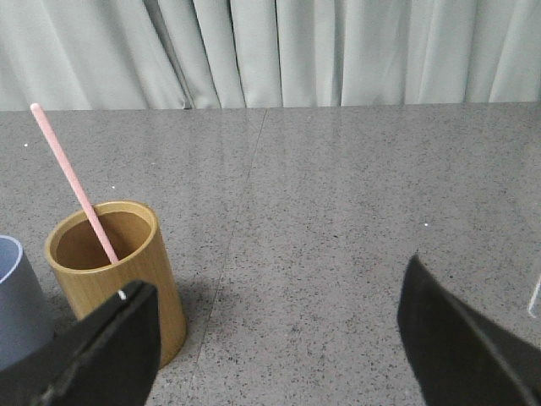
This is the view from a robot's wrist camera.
| the thin pale pink chopstick at pixel column 78, row 187 sideways distance from gripper | left: 15.3 cm |
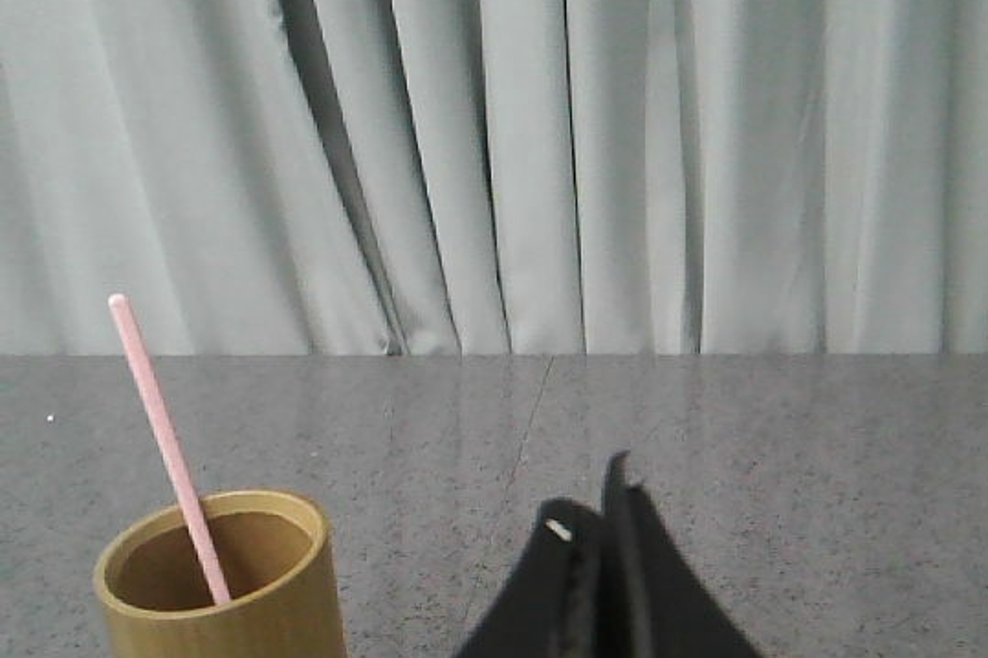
| the bamboo holder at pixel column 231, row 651 sideways distance from gripper | left: 12.2 cm |
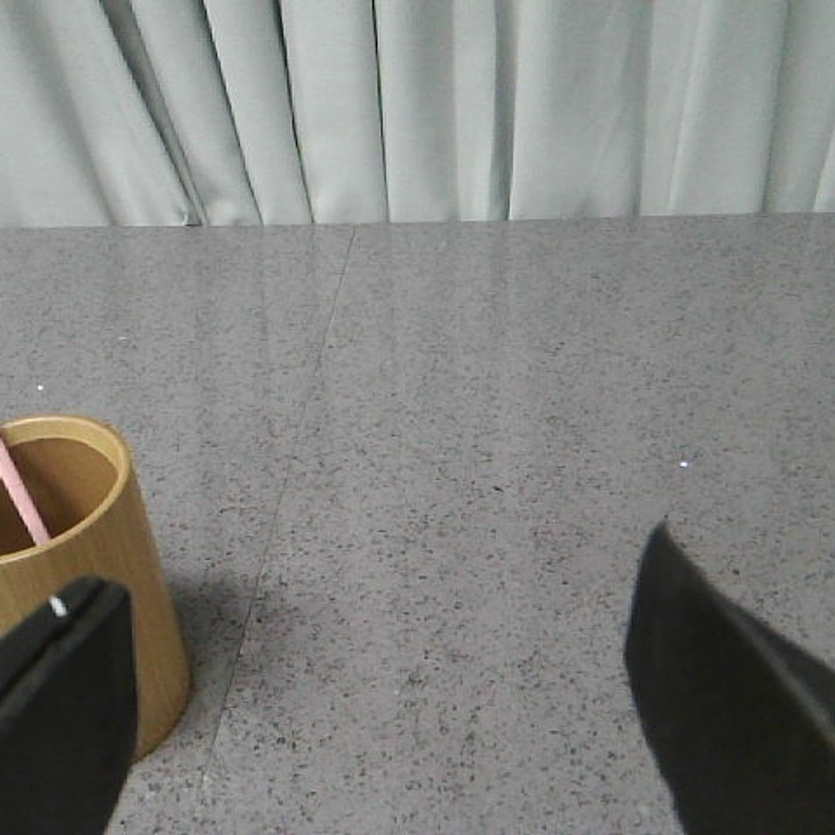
| the yellow-brown bamboo cylinder at pixel column 42, row 564 sideways distance from gripper | left: 10.9 cm |
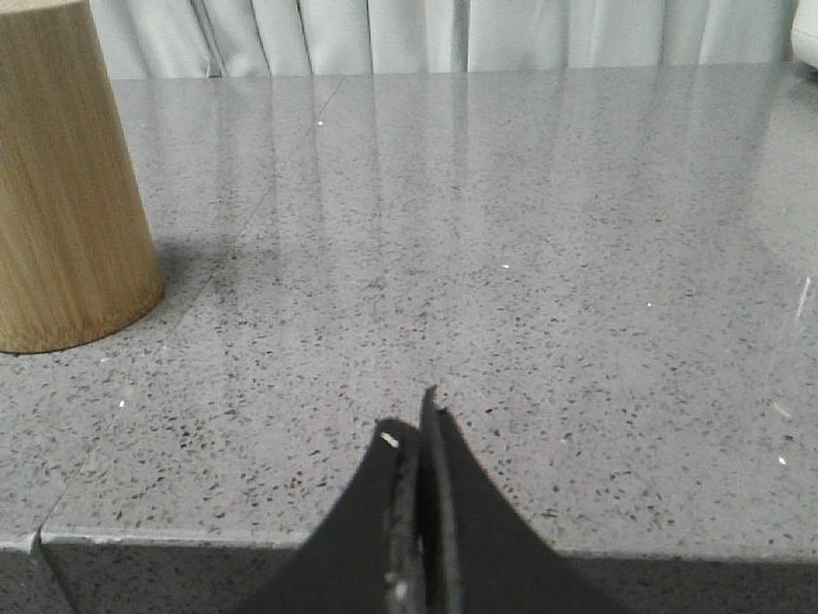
| the bamboo cylinder at pixel column 68, row 179 sideways distance from gripper | left: 13.1 cm |
